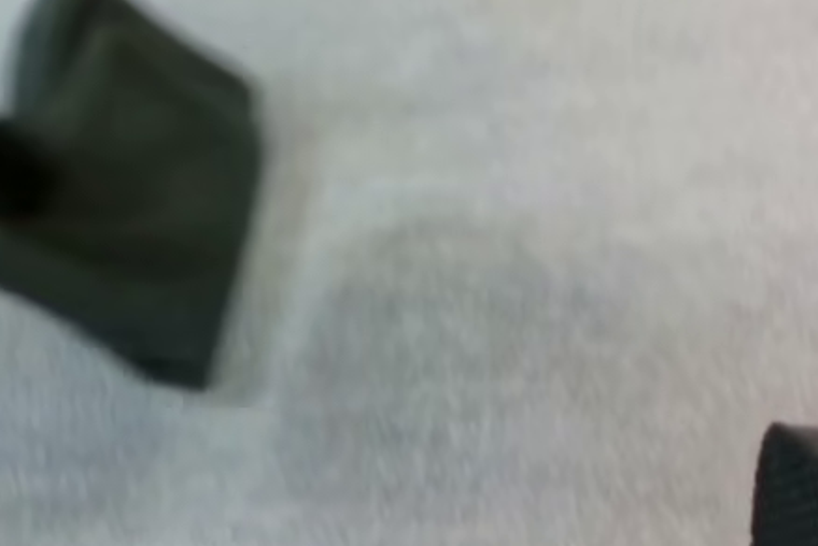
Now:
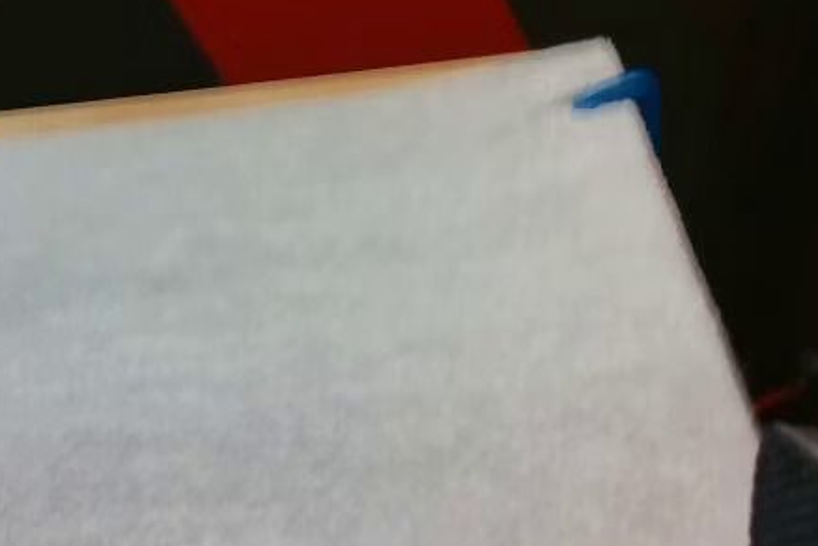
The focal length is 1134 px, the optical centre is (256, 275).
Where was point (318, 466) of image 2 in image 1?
[600, 326]
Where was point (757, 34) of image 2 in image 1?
out of view
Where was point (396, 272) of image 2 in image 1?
[684, 72]
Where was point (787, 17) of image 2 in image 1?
out of view
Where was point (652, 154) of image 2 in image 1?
out of view
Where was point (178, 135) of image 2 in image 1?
out of view
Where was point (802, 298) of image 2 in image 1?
out of view
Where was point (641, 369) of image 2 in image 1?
out of view
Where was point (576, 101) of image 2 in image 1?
out of view
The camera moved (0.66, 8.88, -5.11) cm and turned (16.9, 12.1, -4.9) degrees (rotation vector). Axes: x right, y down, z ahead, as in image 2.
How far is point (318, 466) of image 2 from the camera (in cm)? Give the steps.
In image 1: (600, 326)
Lens distortion: small
Without the rotation = (600, 326) rotated by (-16.9, -12.1, 4.9) degrees = (342, 688)
Disparity in y = 688 − 466 = 222 px
Pixels from centre = 688 − 275 = 413 px
Depth = (focal length × move down − pixels from centre × move ahead) / disparity = (1134 × 8.88 − 413 × (-5.11)) / 222 = (10069.92 − (-2110.43)) / 222 = 12180.35 / 222 = 54.9 cm
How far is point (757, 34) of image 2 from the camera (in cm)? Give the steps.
In image 1: out of view, so can't triangulate
Depth ≈ 108.0 cm
